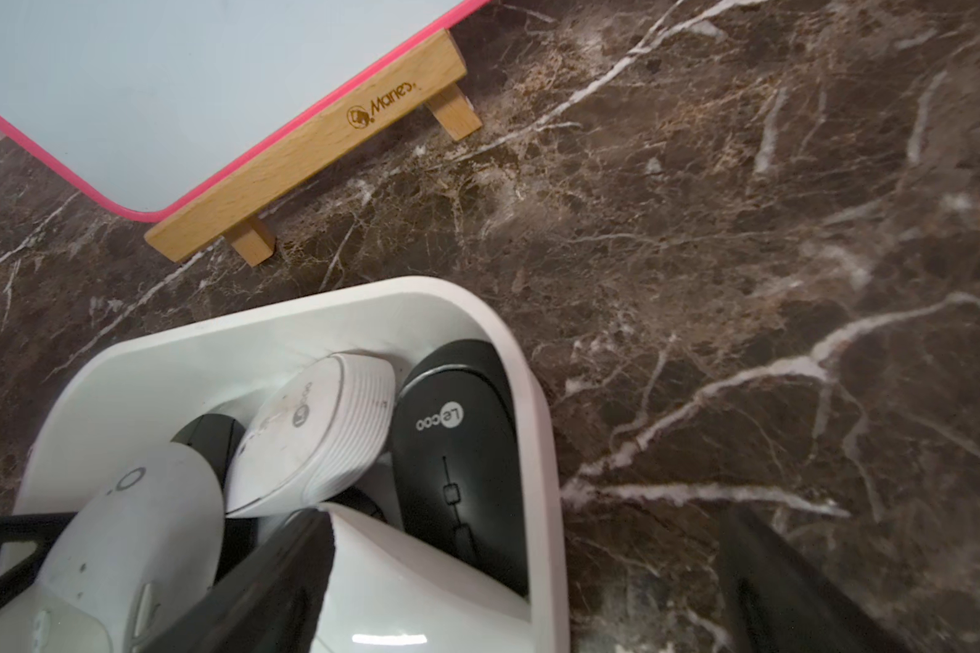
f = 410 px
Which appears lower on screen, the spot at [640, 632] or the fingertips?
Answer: The spot at [640, 632]
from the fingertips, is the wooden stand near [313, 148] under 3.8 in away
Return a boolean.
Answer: False
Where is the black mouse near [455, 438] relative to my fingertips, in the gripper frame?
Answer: 0.9 in left, then 0.9 in down, then 2.0 in forward
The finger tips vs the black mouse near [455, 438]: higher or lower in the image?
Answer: Lower
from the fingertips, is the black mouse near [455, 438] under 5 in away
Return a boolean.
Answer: True
